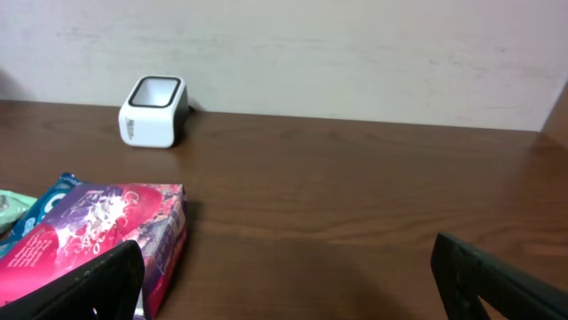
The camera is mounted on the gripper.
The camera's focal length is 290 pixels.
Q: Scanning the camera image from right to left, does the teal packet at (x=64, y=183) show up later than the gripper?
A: yes
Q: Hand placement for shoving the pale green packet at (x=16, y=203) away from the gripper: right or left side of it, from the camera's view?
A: right
